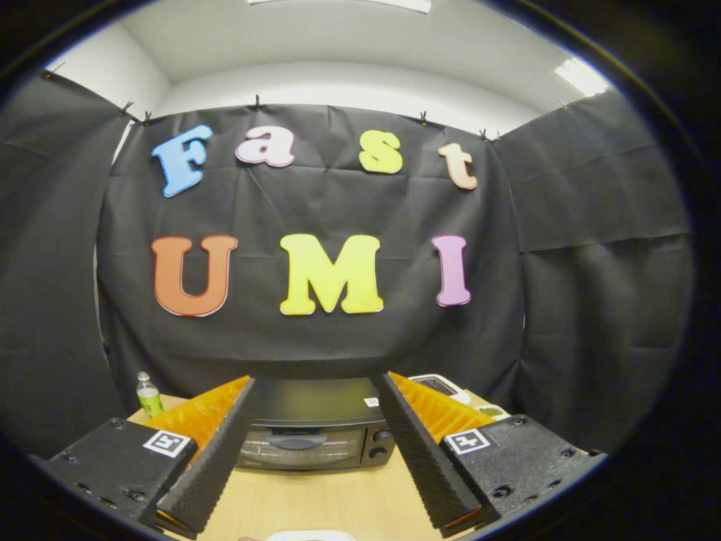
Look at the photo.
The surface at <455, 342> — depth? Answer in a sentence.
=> The distance from the camera to the surface at <455, 342> is 93 centimetres.
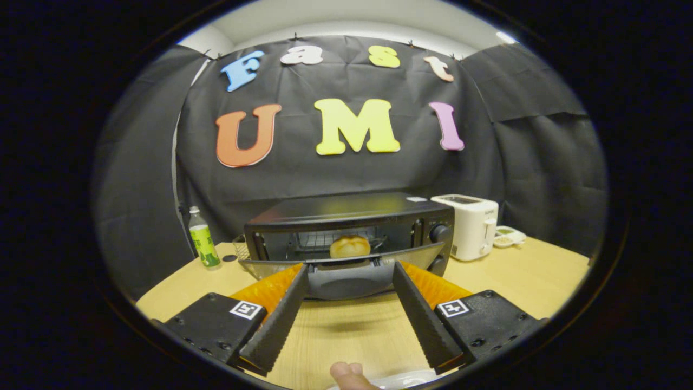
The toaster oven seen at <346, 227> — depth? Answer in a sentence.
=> The distance from the camera to the toaster oven seen at <346, 227> is 23 centimetres.
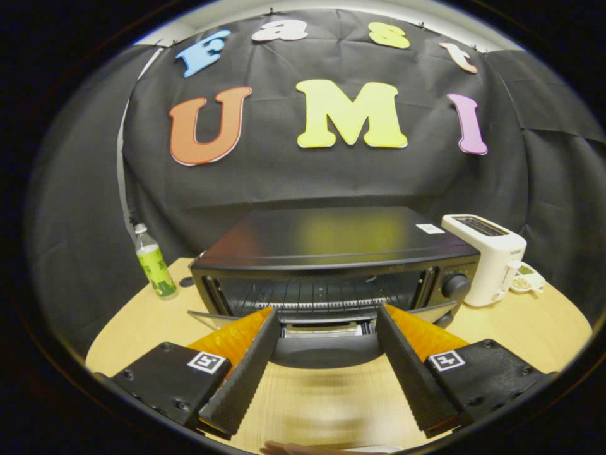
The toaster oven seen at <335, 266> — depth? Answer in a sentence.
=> The distance from the camera to the toaster oven seen at <335, 266> is 18 centimetres.
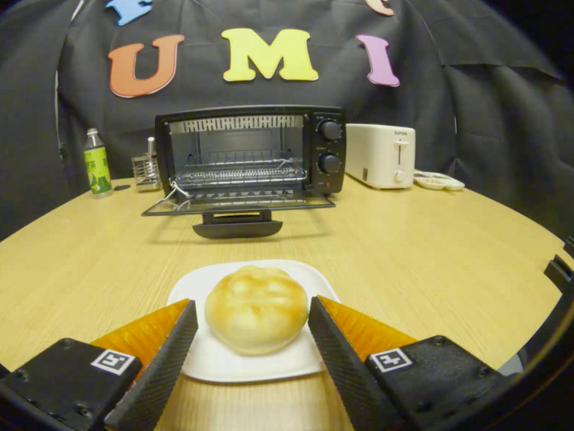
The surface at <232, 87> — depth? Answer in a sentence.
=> The distance from the camera to the surface at <232, 87> is 69 centimetres.
